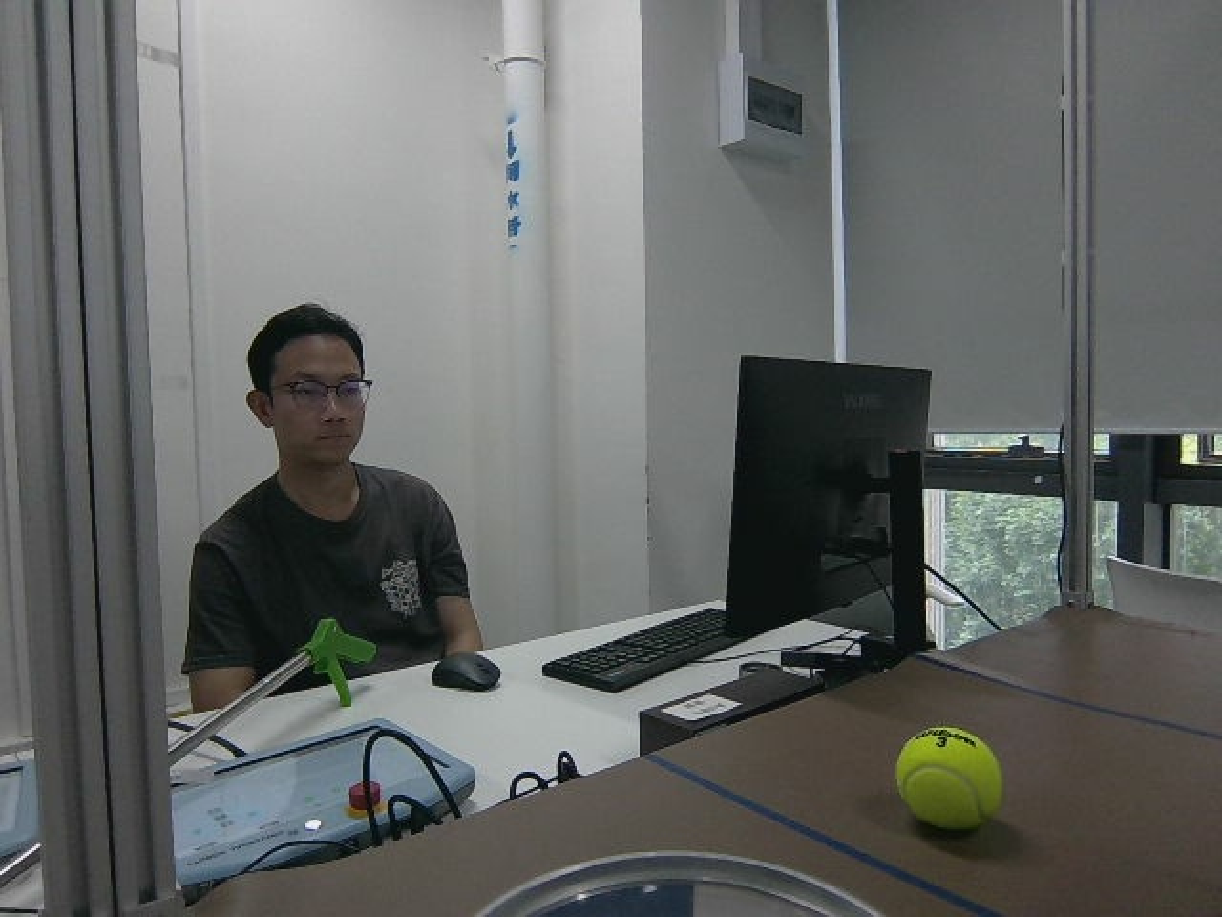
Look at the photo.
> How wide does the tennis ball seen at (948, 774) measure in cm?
6.8 centimeters
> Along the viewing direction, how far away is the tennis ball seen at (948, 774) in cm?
59.4 centimeters
